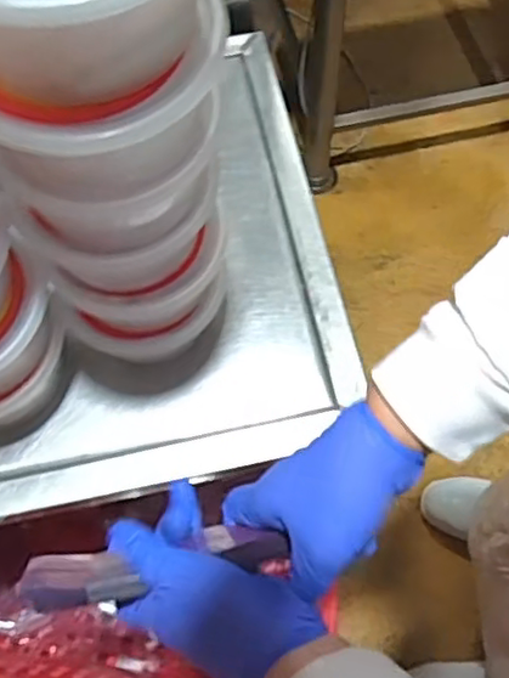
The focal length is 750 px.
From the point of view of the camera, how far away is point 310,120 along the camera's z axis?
1525 mm

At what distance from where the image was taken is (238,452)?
0.550 meters

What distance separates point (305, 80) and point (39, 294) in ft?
3.756

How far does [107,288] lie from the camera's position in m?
0.455

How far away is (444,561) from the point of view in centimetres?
128.1

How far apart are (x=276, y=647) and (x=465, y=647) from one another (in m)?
0.932

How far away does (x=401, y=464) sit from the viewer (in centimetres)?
40.1

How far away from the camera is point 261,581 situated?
1.376 ft

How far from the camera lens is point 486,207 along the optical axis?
1557 mm

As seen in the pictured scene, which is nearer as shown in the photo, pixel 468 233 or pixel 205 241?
pixel 205 241

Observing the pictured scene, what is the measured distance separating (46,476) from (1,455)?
0.123ft

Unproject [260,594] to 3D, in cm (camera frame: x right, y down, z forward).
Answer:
(0.3, 13.3, 41.7)

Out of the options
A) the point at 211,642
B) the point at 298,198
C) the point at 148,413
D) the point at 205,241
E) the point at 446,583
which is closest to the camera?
the point at 211,642

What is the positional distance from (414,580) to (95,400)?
87.6cm

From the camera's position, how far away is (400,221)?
1.552 metres

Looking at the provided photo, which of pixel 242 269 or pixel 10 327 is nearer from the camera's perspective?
pixel 10 327

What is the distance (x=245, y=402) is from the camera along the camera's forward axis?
562 millimetres

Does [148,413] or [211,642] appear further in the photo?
[148,413]

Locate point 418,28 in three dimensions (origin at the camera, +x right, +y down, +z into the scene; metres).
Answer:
(0.403, -0.761, 1.767)

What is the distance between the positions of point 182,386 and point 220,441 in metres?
0.051

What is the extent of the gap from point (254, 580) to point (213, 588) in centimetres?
2.2

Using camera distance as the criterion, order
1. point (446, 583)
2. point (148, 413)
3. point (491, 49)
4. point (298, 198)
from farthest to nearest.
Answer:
point (491, 49) → point (446, 583) → point (298, 198) → point (148, 413)

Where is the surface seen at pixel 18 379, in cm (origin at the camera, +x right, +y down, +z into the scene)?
(-15.5, 2.5, 49.8)
